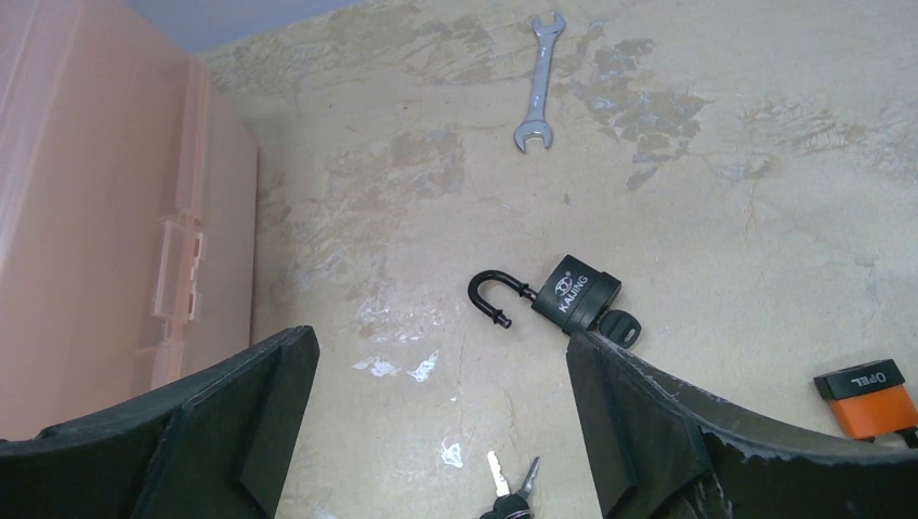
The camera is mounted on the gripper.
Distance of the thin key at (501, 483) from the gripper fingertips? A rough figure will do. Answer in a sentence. Measured at the fingertips, my distance to the thin key at (501, 483) is 24 cm.
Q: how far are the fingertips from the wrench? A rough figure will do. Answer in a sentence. Distance from the claw tips to the wrench is estimated at 34 cm.
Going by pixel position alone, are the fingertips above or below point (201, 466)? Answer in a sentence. In the photo, the fingertips are above point (201, 466).
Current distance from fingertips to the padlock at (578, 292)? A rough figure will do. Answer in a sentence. Right now, the padlock at (578, 292) is 22 cm from the gripper tips.
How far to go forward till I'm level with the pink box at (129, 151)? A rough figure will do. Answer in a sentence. The gripper's remaining advance to be level with the pink box is 18 cm.
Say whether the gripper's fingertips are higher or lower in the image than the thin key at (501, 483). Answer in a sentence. In the image, the gripper's fingertips appear higher than the thin key at (501, 483).
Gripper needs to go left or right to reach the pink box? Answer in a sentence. Relative to my fingers, the pink box is on my left.
